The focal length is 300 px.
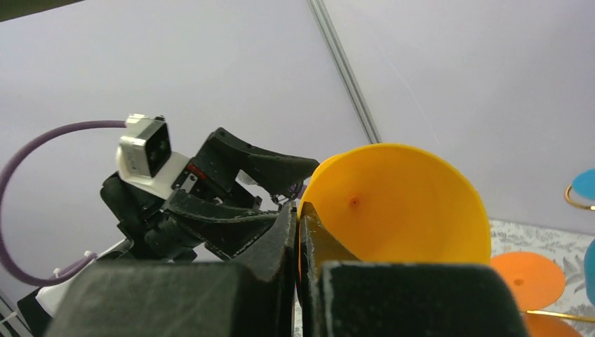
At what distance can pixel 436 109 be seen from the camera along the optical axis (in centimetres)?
76.6

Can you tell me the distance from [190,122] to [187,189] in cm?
55.4

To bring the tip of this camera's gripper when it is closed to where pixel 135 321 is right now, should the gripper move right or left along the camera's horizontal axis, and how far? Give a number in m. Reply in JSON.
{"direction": "left", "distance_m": 0.016}

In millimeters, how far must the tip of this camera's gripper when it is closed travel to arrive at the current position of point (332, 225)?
38

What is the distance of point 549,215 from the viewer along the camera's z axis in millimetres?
668

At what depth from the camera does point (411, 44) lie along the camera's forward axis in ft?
2.389

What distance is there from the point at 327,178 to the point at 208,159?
7.24 inches

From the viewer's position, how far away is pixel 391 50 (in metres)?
0.786

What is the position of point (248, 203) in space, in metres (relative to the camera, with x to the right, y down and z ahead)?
(-0.058, 0.036, 0.343)

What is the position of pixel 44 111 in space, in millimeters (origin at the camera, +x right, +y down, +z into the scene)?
(-568, -133, 667)

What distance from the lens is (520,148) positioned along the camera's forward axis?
25.34 inches

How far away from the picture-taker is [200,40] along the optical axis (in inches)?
31.45

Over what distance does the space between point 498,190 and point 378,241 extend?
0.712 meters

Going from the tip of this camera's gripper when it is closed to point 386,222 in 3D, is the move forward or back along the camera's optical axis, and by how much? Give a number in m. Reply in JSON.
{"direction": "forward", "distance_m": 0.033}

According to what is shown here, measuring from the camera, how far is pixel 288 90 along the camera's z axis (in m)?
0.899

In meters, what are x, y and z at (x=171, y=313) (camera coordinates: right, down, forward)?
(-0.013, 0.014, 0.030)

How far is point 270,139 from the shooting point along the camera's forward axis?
878 millimetres

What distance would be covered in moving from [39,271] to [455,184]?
0.859 m

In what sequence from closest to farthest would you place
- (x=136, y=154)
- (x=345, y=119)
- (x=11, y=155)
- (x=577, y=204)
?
(x=136, y=154), (x=577, y=204), (x=11, y=155), (x=345, y=119)

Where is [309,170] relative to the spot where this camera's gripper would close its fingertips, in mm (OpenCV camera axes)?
(11, -20, 176)

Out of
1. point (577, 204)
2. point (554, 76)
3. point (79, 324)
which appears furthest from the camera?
point (554, 76)

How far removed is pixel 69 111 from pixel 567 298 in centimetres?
106.6

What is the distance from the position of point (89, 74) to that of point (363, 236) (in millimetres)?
787

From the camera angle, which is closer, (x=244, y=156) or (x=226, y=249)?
(x=226, y=249)

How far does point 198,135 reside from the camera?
0.799 m

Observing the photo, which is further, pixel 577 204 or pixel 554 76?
pixel 554 76
